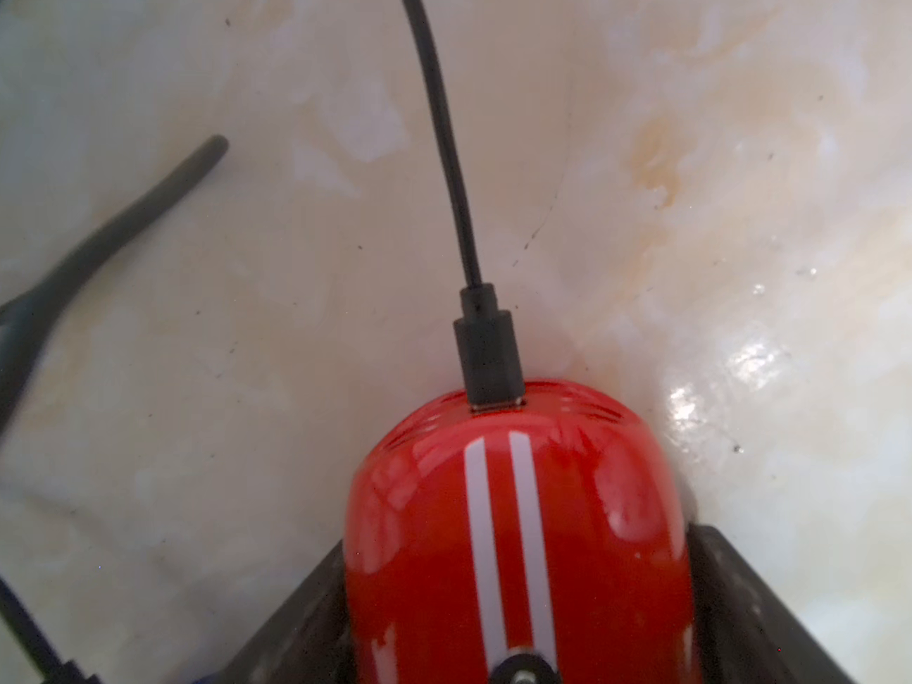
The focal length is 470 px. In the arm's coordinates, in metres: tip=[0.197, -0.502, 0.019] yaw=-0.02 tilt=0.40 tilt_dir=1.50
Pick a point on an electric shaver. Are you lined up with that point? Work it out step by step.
Electric shaver: at (517, 549)
Spot straight below the gripper: (522, 565)
Gap right in the picture ≈ 0.000 m
Gap up in the picture ≈ 0.019 m
Picture right, in the arm's axes = (cos(yaw), sin(yaw)) = (cos(-0.02), sin(-0.02)) = (1.000, -0.020)
Picture up, in the arm's axes = (-sin(yaw), cos(yaw)) = (0.020, 1.000)
Move = gap right * picture right + gap up * picture up = 0.000 * (1.000, -0.020) + 0.019 * (0.020, 1.000) = (0.000, 0.019) m
Target = tip + move = (0.197, -0.502) + (0.000, 0.019) = (0.197, -0.483) m
Length of the move = sqrt(0.000^2 + 0.019^2) = 0.019 m
Lined up (within 0.02 m)? 0.019 < 0.02, so yes
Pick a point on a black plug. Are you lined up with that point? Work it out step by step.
Black plug: at (489, 359)
Spot straight below the gripper: (522, 565)
Gap right in the picture ≈ -0.006 m
Gap up in the picture ≈ 0.042 m
Picture right, in the arm's axes = (cos(yaw), sin(yaw)) = (cos(-0.02), sin(-0.02)) = (1.000, -0.020)
Picture up, in the arm's axes = (-sin(yaw), cos(yaw)) = (0.020, 1.000)
Move = gap right * picture right + gap up * picture up = -0.006 * (1.000, -0.020) + 0.042 * (0.020, 1.000) = (-0.005, 0.042) m
Target = tip + move = (0.197, -0.502) + (-0.005, 0.042) = (0.192, -0.460) m
Length of the move = sqrt((-0.005)^2 + 0.042^2) = 0.042 m
Lined up (within 0.02 m)? 0.042 >= 0.02, so no
